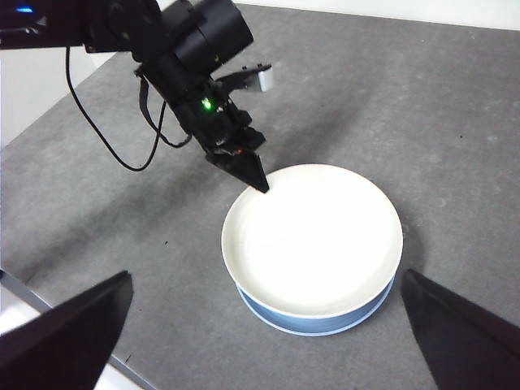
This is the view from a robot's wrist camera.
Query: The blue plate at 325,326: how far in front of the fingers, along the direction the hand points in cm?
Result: The blue plate at 325,326 is 21 cm ahead.
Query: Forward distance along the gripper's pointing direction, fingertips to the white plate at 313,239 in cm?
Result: 28 cm in the pointing direction.
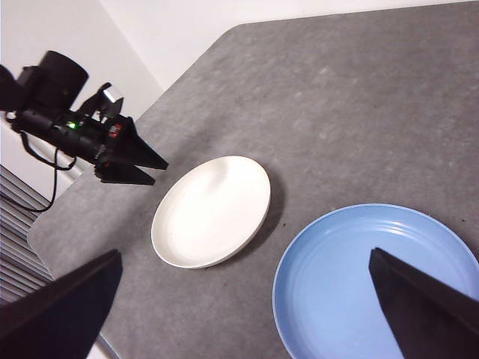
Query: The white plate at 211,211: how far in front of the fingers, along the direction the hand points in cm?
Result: The white plate at 211,211 is 37 cm ahead.
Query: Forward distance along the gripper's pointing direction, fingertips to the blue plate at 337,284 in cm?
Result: 20 cm in the pointing direction.
